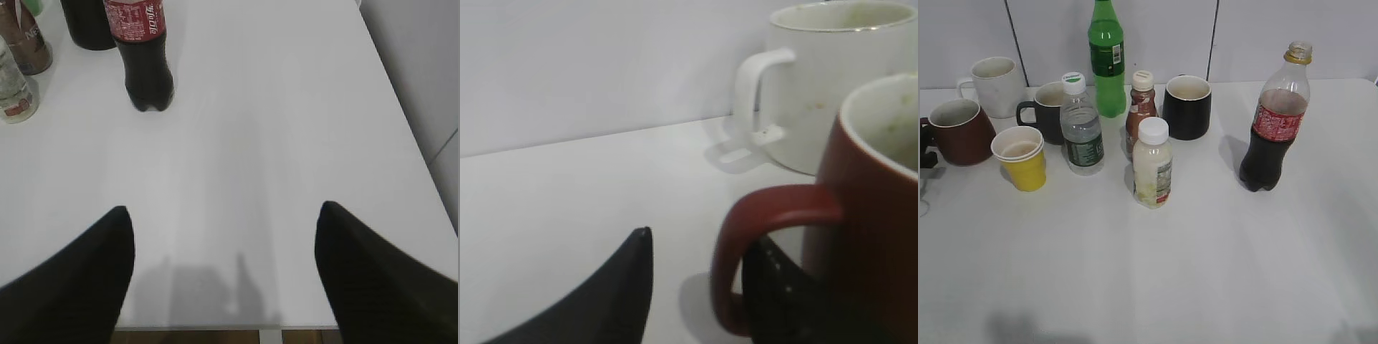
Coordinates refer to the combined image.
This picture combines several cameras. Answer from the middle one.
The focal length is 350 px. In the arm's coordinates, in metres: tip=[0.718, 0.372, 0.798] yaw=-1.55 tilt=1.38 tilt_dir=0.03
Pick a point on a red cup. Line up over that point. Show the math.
Red cup: pixel (875, 229)
Spot straight below the gripper: (701, 328)
Offset right in the picture ~ 0.045 m
Offset up in the picture ~ -0.017 m (measured parallel to the ground, though from here the point appears above the landing spot)
Picture right, in the arm's axes = (cos(yaw), sin(yaw)) = (cos(-1.55), sin(-1.55)) = (0.021, -1.000)
Picture up, in the arm's axes = (-sin(yaw), cos(yaw)) = (1.000, 0.021)
Move = offset right * picture right + offset up * picture up = 0.045 * (0.021, -1.000) + (-0.017) * (1.000, 0.021) = (-0.016, -0.045) m
New position = tip + move = (0.718, 0.372) + (-0.016, -0.045) = (0.702, 0.327) m
Distance to move = sqrt((-0.016)**2 + (-0.045)**2) = 0.048 m
Lined up already (within 0.02 m)? 0.048 >= 0.02, so no
